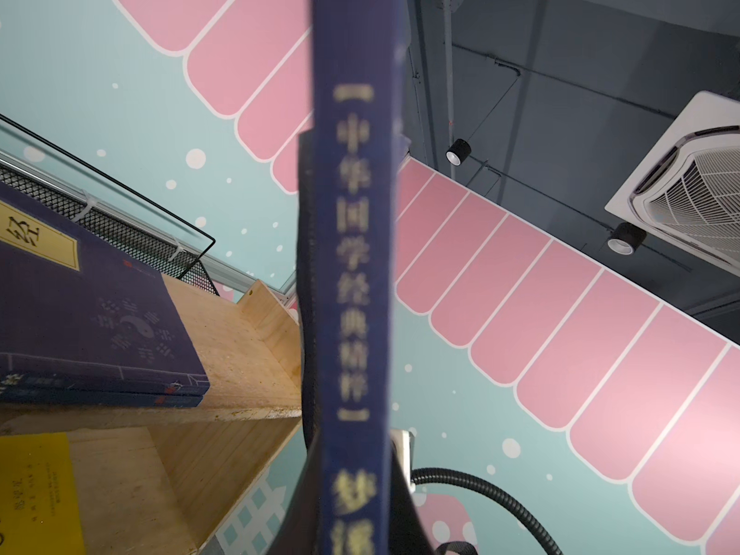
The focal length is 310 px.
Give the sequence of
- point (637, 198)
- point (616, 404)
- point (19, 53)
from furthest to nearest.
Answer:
point (637, 198) → point (616, 404) → point (19, 53)

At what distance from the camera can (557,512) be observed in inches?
22.44

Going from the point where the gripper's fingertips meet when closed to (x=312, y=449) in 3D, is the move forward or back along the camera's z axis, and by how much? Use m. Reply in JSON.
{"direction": "back", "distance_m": 0.031}

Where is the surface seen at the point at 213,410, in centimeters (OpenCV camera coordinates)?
(-12.7, 10.0, 24.7)

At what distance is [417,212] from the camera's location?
0.801 m

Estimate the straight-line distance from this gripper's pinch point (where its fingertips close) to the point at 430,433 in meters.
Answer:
0.626

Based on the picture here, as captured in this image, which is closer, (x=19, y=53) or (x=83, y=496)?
(x=19, y=53)

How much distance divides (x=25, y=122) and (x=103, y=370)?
1.128ft

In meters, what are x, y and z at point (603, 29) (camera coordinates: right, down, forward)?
(1.600, -1.601, 2.188)

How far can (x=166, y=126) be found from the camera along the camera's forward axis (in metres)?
0.418

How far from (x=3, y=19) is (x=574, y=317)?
35.15 inches

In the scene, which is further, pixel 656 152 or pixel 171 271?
pixel 656 152

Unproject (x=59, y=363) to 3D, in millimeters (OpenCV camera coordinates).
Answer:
(-155, 40, 147)

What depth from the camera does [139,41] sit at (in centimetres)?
34.8

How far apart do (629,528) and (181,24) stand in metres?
0.966

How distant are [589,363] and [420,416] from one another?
336 mm

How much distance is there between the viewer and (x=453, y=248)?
2.459 feet

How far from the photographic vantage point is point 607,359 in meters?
0.611

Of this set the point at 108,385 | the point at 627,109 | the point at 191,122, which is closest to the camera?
the point at 108,385

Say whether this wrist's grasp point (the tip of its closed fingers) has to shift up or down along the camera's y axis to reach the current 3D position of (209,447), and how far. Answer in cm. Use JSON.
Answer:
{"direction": "down", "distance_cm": 16.9}

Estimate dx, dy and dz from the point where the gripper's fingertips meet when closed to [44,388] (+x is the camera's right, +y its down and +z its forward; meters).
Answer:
(-0.150, 0.002, 0.046)

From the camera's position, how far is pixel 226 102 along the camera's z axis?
18.23 inches

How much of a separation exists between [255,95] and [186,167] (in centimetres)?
15.7

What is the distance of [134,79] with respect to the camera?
365 mm

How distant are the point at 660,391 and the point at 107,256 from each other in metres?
0.818

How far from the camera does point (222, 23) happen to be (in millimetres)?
403

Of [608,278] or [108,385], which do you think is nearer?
[108,385]
